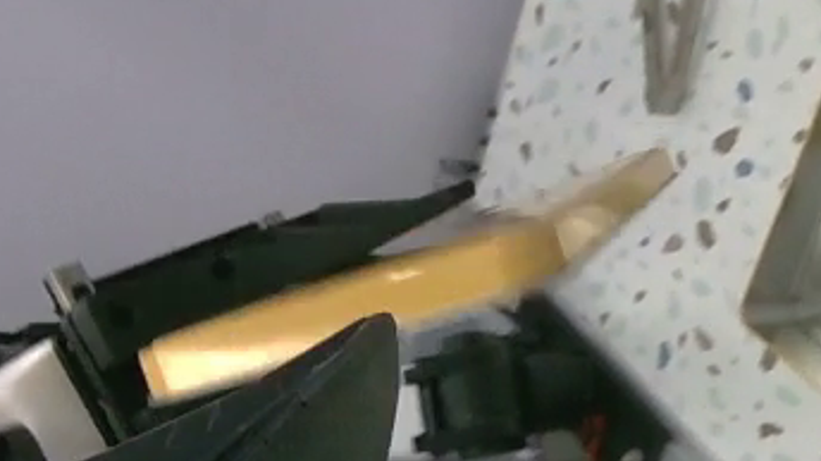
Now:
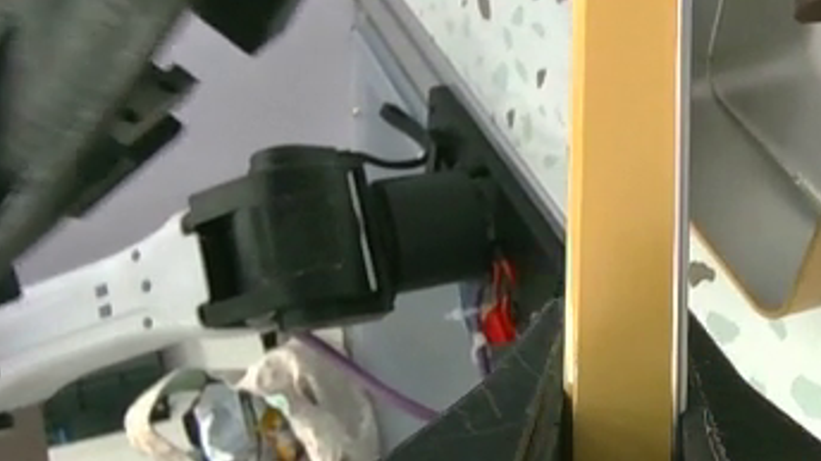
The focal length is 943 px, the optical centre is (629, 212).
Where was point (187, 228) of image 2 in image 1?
[409, 379]
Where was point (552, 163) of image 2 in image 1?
[643, 352]
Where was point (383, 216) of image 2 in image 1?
[522, 380]
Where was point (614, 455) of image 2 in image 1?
moved
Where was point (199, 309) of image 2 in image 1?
[415, 438]
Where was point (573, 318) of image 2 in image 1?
moved
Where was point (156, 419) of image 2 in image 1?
out of view
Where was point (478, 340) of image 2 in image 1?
out of view
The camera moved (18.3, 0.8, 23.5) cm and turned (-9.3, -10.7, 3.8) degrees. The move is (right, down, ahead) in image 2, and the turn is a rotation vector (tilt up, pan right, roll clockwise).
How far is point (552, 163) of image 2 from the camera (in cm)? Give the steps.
In image 1: (643, 352)
Lens distortion: small
Without the rotation = (643, 352) rotated by (9.3, 10.7, -3.8) degrees = (825, 192)
Shift in x = 825 − 552 = 273 px
Pixels from centre = 825 − 629 = 196 px
Depth = (focal length × move right − pixels from centre × move ahead) / shift = (943 × 18.3 − 196 × 23.5) / 273 = (17256.9 − 4606) / 273 = 12650.9 / 273 = 46.3 cm
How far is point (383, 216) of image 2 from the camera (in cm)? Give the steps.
In image 1: (522, 380)
Lens distortion: small
Without the rotation = (522, 380) rotated by (9.3, 10.7, -3.8) degrees = (705, 225)
Shift in x = 705 − 383 = 322 px
Pixels from centre = 705 − 629 = 76 px
Depth = (focal length × move right − pixels from centre × move ahead) / shift = (943 × 18.3 − 76 × 23.5) / 322 = (17256.9 − 1786) / 322 = 15470.9 / 322 = 48.0 cm
